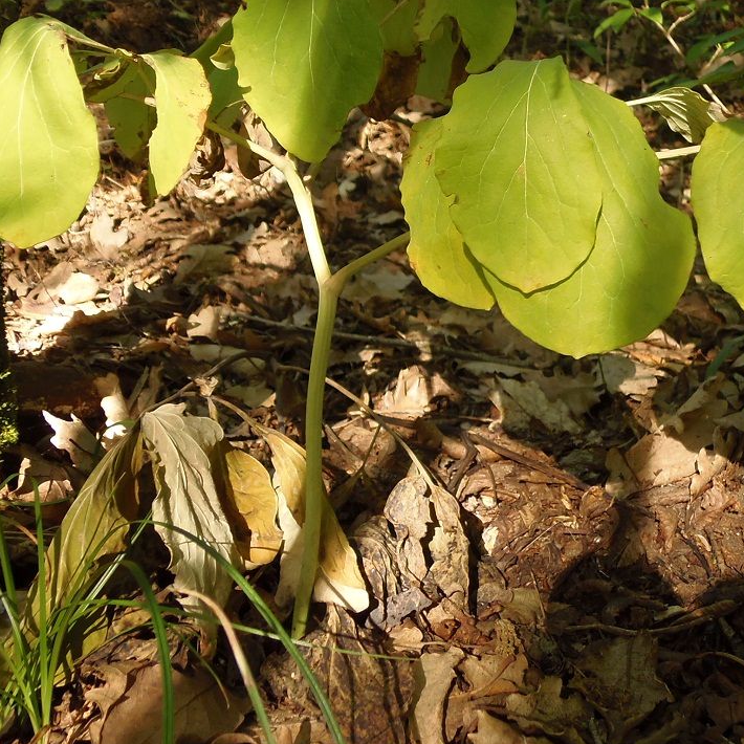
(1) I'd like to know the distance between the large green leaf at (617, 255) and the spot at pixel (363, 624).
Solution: Approx. 33.2 centimetres
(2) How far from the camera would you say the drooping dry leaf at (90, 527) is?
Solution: Approx. 62.4 centimetres
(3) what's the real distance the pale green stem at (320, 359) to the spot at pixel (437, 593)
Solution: Approx. 20.3 centimetres
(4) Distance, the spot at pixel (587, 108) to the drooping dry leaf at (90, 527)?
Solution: Approx. 37.0 centimetres
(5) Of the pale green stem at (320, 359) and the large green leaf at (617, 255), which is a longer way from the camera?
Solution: The pale green stem
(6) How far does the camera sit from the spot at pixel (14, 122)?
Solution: Approx. 46.8 centimetres
